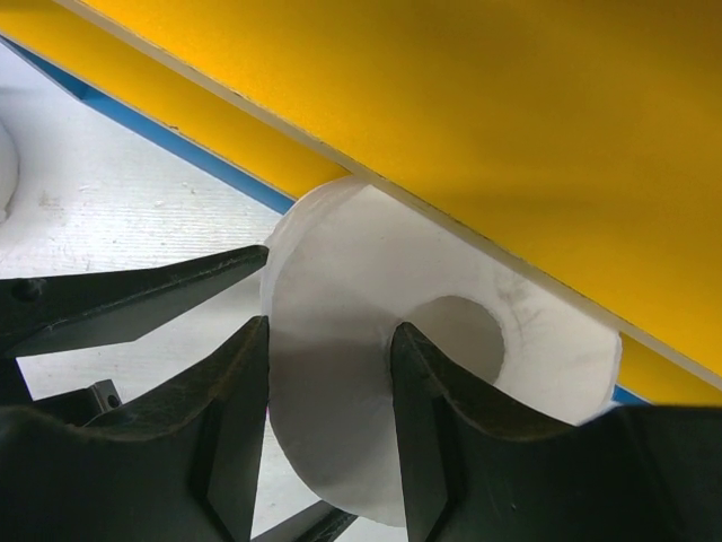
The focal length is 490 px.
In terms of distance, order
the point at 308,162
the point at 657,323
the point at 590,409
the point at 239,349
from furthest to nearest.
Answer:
1. the point at 308,162
2. the point at 590,409
3. the point at 657,323
4. the point at 239,349

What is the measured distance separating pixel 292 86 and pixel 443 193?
4.5 centimetres

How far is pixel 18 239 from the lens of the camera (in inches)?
14.01

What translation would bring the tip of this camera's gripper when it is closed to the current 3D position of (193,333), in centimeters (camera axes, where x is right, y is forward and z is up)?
(-12.2, 23.0, -3.1)

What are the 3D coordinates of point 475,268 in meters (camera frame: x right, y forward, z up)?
(0.032, 0.141, 0.001)

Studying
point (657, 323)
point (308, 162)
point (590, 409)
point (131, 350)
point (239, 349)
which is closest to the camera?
point (239, 349)

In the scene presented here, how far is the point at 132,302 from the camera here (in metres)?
0.158

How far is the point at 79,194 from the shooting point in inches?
14.27

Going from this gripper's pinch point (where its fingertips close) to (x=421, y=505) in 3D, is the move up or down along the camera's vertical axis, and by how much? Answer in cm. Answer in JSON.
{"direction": "down", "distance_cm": 2.4}

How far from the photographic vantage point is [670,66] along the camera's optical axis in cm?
13.2

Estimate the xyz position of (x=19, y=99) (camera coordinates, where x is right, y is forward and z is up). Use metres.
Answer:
(-0.257, 0.353, 0.129)

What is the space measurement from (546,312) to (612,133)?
0.172 feet

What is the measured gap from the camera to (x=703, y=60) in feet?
0.436

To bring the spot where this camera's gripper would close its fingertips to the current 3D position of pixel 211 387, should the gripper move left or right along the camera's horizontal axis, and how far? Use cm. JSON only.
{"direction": "left", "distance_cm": 1.8}

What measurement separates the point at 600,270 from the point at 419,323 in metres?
0.050

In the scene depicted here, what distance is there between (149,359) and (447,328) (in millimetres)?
303

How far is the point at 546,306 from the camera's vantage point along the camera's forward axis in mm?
148

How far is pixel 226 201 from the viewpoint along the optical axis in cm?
38.0

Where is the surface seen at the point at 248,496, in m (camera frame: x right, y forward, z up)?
(-0.024, 0.105, -0.049)

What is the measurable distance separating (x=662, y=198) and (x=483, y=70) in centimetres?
5.9

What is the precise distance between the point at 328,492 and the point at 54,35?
242 millimetres

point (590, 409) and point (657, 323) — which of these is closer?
point (657, 323)

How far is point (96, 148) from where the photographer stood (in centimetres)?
36.3

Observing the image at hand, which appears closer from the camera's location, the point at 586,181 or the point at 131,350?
the point at 586,181

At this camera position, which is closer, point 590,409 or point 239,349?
point 239,349

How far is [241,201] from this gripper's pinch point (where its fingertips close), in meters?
0.258

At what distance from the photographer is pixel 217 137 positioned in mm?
241
